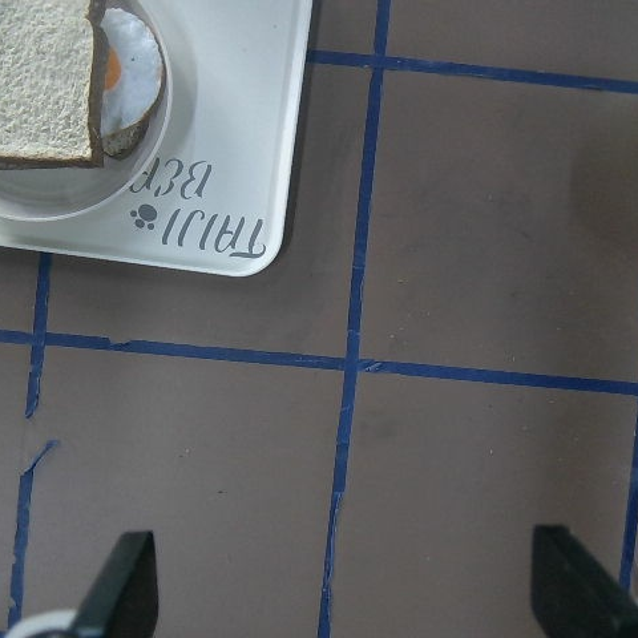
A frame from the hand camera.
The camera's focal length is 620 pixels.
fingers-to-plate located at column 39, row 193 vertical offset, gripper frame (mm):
119 up
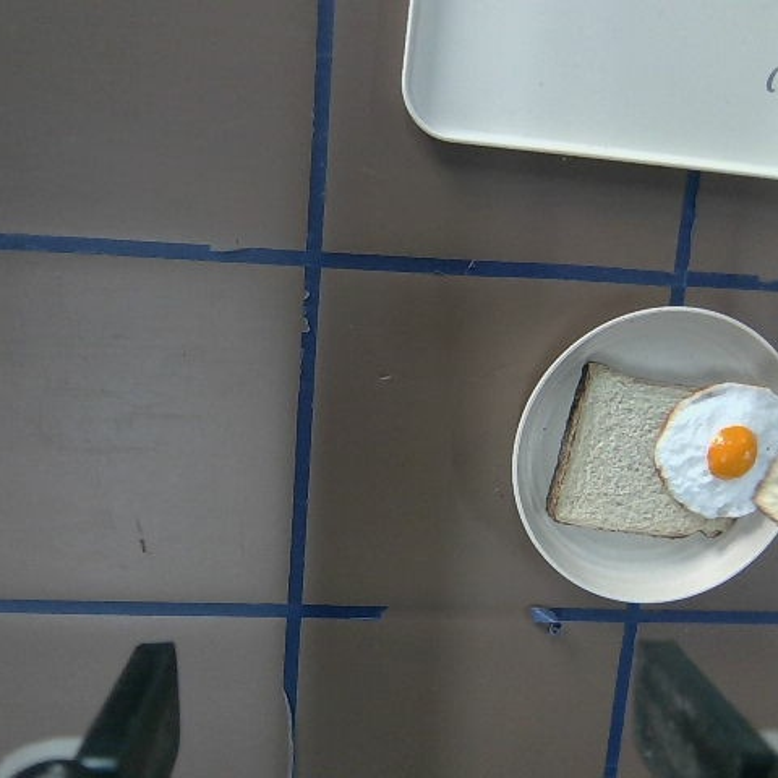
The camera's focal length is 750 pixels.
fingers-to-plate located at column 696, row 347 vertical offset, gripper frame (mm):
49 up
